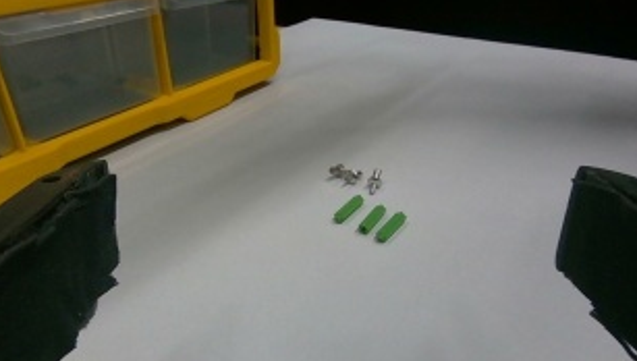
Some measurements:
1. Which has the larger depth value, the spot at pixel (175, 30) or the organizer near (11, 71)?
the spot at pixel (175, 30)
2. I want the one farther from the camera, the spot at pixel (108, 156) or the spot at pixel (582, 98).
the spot at pixel (582, 98)
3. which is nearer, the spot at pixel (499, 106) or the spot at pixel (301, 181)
the spot at pixel (301, 181)
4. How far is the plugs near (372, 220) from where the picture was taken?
10.2in
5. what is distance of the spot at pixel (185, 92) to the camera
14.4in
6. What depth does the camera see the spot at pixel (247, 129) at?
14.4in
